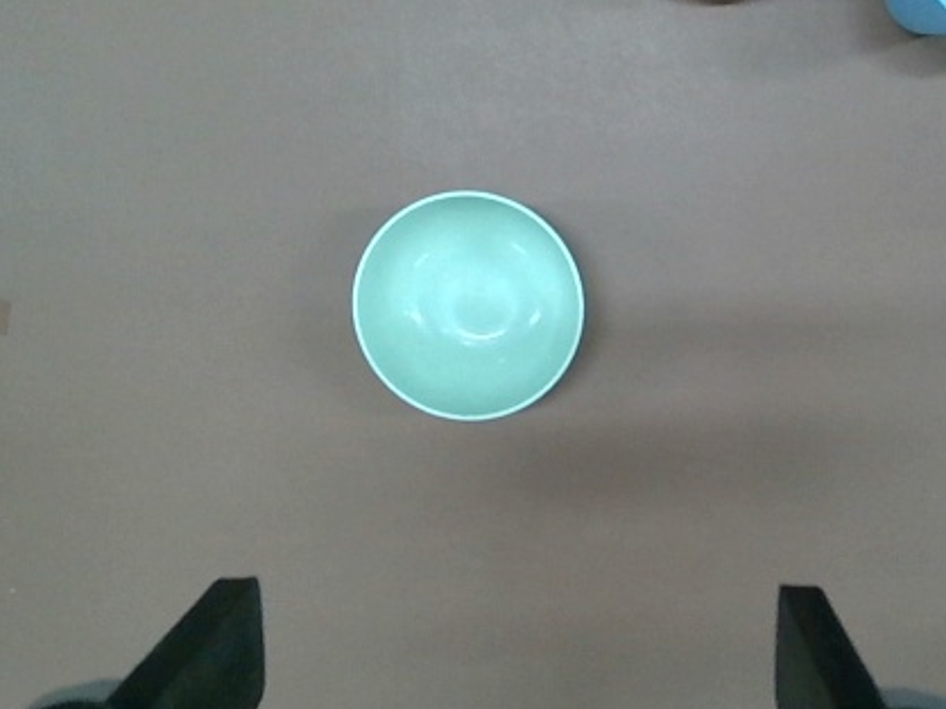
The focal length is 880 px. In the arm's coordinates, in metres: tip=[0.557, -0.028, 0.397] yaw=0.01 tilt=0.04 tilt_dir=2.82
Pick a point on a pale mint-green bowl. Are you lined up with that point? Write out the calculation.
Pale mint-green bowl: pixel (467, 286)
Spot straight below the gripper: (582, 321)
Gap right in the picture ≈ -0.074 m
Gap up in the picture ≈ 0.018 m
Picture right, in the arm's axes = (cos(yaw), sin(yaw)) = (cos(0.01), sin(0.01)) = (1.000, 0.010)
Picture up, in the arm's axes = (-sin(yaw), cos(yaw)) = (-0.010, 1.000)
Move = gap right * picture right + gap up * picture up = -0.074 * (1.000, 0.010) + 0.018 * (-0.010, 1.000) = (-0.074, 0.017) m
Target = tip + move = (0.557, -0.028) + (-0.074, 0.017) = (0.483, -0.011) m
Length of the move = sqrt((-0.074)^2 + 0.017^2) = 0.076 m
Lined up (within 0.02 m)? 0.076 >= 0.02, so no
